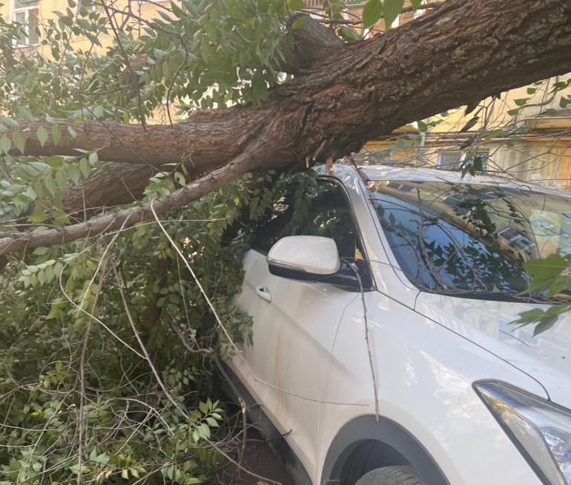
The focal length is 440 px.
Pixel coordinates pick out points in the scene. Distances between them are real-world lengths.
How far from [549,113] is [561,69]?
125 centimetres

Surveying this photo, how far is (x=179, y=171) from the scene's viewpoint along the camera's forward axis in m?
2.47

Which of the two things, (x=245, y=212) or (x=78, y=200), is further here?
(x=245, y=212)

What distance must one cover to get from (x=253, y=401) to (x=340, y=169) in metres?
1.47

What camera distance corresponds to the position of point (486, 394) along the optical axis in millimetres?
1192

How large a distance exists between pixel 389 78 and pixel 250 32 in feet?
2.39

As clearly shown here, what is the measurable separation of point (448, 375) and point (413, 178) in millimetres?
1396

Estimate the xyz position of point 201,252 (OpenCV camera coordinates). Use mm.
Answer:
(-521, 60, 2717)

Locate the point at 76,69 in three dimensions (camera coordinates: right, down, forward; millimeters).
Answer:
(-1529, -1261, 3201)

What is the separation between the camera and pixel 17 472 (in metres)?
1.95

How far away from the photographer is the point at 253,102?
97.4 inches

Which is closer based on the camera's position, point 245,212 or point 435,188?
point 435,188

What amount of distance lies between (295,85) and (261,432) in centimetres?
198

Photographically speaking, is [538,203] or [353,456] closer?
[353,456]

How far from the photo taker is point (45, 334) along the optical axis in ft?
9.18

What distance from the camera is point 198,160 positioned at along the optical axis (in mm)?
2430

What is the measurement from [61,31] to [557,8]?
3.32 meters

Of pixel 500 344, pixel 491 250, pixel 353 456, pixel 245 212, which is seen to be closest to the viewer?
pixel 500 344

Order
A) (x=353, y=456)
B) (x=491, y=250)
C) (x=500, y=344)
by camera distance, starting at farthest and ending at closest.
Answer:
(x=491, y=250)
(x=353, y=456)
(x=500, y=344)

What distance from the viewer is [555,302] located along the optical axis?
1.70 m

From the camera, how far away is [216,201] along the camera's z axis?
2.72m

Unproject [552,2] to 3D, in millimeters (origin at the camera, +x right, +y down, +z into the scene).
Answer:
(987, -887, 1620)

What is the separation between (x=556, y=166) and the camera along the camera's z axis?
7.50m
